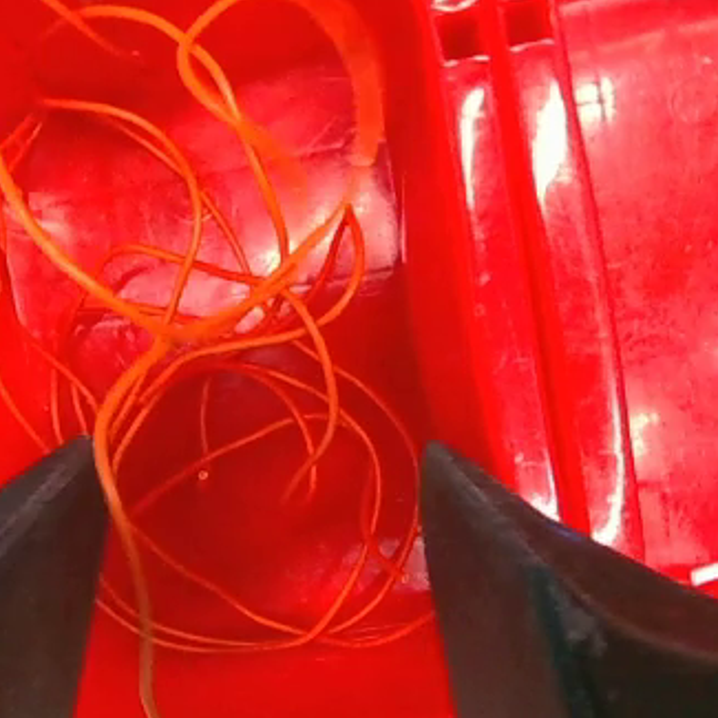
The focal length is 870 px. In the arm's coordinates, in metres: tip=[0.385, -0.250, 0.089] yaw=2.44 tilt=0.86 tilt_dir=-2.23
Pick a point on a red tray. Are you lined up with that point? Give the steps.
Red tray: pixel (683, 283)
Going straight down, the gripper lands at: (280, 428)
Gap right in the image ≈ 0.095 m
Gap up in the image ≈ 0.035 m
Image right, in the arm's axes = (cos(yaw), sin(yaw)) = (cos(2.44), sin(2.44)) = (-0.764, 0.645)
Image up, in the arm's axes = (-sin(yaw), cos(yaw)) = (-0.645, -0.764)
Move = gap right × image right + gap up × image up = 0.095 × (-0.764, 0.645) + 0.035 × (-0.645, -0.764) = (-0.095, 0.035) m
Goal = tip + move = (0.385, -0.250) + (-0.095, 0.035) = (0.290, -0.215) m
Length of the move = √((-0.095)² + 0.035²) = 0.101 m
Lined up (within 0.02 m)? 0.101 ≥ 0.02, so no
